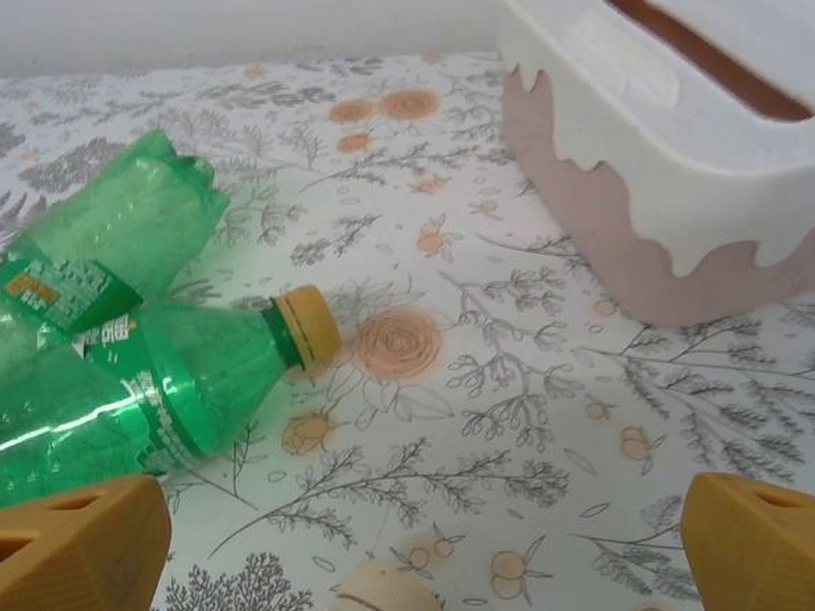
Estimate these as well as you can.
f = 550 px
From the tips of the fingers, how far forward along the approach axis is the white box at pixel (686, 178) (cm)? 11.0 cm
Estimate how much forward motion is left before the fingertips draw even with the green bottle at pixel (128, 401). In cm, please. 7.4 cm
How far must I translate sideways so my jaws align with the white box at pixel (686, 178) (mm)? Right 86 mm
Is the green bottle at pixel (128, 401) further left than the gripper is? Yes
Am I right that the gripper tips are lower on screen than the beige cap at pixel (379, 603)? No
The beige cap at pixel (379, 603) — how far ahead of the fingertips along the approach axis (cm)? 3.0 cm
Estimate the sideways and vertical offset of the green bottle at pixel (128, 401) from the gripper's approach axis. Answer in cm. Left 9.5 cm; down 3.4 cm
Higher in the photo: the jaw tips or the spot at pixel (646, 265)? The spot at pixel (646, 265)
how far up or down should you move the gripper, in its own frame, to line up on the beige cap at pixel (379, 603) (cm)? Down 7.0 cm
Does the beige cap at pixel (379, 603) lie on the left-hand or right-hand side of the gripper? Left
